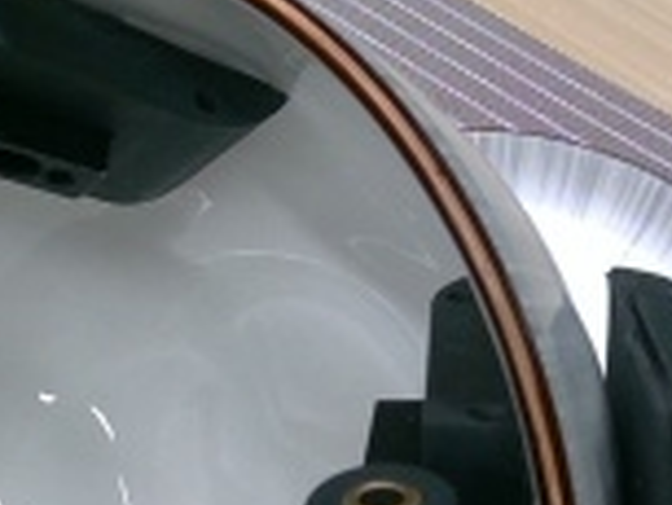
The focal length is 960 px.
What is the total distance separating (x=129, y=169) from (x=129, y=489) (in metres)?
0.064

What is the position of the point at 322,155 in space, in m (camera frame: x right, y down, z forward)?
(-0.001, -0.011, 0.110)

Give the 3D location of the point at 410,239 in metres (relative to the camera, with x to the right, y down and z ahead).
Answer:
(0.009, -0.002, 0.115)

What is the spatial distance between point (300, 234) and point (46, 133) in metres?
0.034

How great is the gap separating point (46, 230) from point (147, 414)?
1.29 inches

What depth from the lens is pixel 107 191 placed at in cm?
10.8

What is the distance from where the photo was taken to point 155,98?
0.106 metres

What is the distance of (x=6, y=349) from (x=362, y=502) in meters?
0.092

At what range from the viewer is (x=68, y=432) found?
151 mm

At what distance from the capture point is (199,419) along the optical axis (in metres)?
0.146

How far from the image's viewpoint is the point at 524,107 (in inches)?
14.12

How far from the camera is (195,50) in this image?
0.107m

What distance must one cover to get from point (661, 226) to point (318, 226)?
19.9 centimetres

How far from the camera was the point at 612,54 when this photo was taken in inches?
15.04

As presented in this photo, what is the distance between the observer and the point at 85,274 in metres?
0.138

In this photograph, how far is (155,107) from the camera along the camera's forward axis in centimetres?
10.6

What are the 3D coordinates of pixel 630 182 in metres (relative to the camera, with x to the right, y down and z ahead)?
(0.094, -0.023, 0.295)
